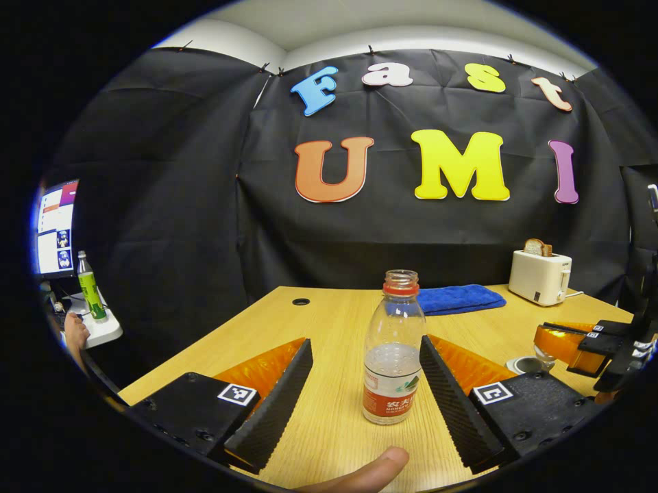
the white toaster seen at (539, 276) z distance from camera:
36.8 centimeters
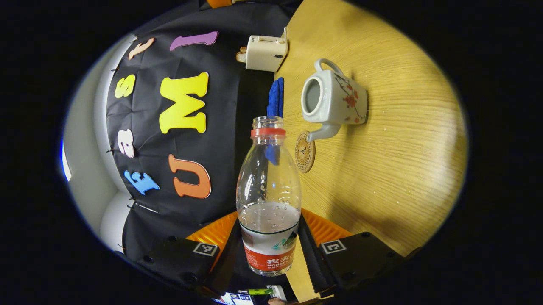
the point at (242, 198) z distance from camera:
9.7 centimeters
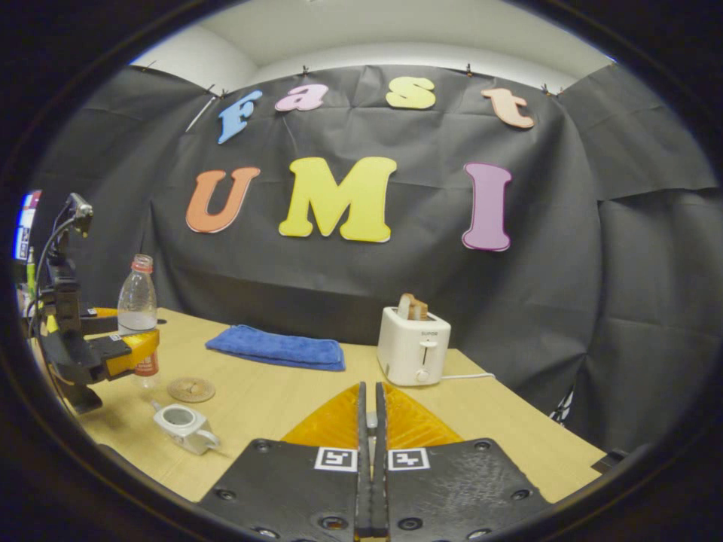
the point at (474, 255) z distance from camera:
65.6 centimeters
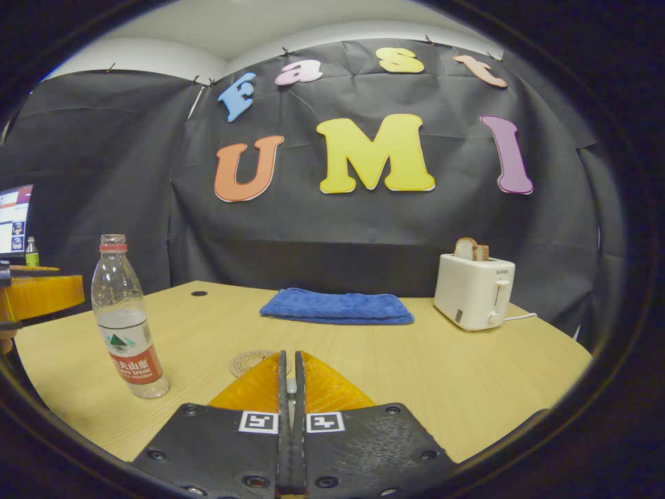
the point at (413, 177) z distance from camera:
63.2 centimeters
